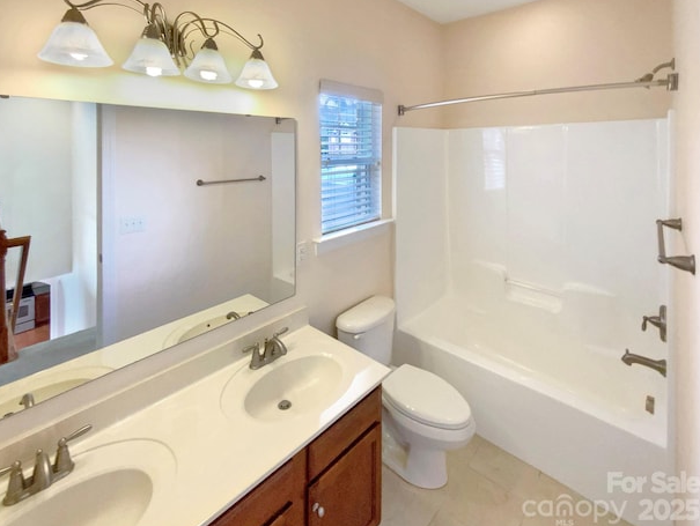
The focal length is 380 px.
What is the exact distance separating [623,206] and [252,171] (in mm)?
2066

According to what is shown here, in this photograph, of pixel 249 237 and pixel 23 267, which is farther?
pixel 249 237

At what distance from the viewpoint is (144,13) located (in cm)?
119

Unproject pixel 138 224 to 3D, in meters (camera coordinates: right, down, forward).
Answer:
(-0.71, -0.13, 1.28)

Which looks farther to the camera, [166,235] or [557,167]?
[557,167]

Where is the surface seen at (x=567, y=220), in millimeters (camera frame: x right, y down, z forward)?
(1382, -272, 2360)

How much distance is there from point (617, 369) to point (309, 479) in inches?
79.5

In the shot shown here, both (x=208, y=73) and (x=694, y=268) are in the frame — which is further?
(x=208, y=73)

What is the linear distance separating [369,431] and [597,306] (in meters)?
1.73

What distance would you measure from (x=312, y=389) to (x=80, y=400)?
79 centimetres

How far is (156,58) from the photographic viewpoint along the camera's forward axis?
1181 mm

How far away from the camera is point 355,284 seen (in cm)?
221

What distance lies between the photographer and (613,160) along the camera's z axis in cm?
214

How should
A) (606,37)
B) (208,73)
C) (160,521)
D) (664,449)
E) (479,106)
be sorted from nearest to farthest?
(160,521) → (208,73) → (664,449) → (606,37) → (479,106)

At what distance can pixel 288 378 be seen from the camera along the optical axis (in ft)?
5.16

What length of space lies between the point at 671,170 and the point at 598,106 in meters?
0.93

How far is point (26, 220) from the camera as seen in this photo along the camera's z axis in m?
1.04

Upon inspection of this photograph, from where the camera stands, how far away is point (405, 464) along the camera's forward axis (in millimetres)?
1985

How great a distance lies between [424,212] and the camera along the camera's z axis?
105 inches

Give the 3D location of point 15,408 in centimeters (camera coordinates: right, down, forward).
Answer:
(-90, 39, 103)

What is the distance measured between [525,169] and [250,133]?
1.84 metres

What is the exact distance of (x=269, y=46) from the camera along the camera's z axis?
1.55m

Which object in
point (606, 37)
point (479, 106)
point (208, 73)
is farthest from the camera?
point (479, 106)
